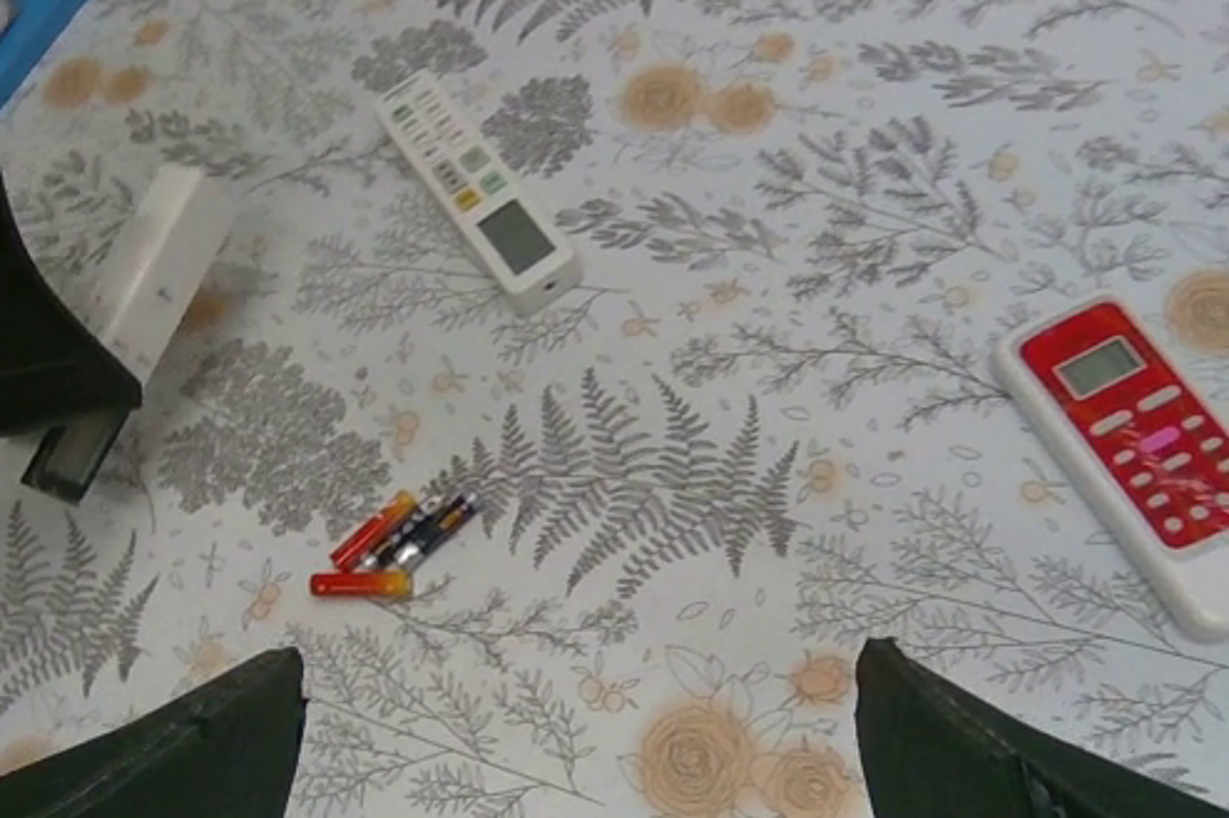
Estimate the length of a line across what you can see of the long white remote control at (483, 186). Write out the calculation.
Real size ≈ 3.4 cm
Opposite edges: (447, 213), (508, 169)
Apparent size = √((508 - 447)² + (213 - 169)²) = 75 px
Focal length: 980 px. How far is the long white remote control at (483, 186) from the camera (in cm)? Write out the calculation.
Distance from the camera = focal length · real size / apparent size = 980 · 3.4 / 75 = 44.4 cm
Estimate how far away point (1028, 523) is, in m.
0.360
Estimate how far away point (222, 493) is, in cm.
44.5
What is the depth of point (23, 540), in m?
0.461
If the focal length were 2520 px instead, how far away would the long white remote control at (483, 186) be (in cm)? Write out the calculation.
Distance from the camera = focal length · real size / apparent size = 2520 · 3.4 / 75 = 114.2 cm
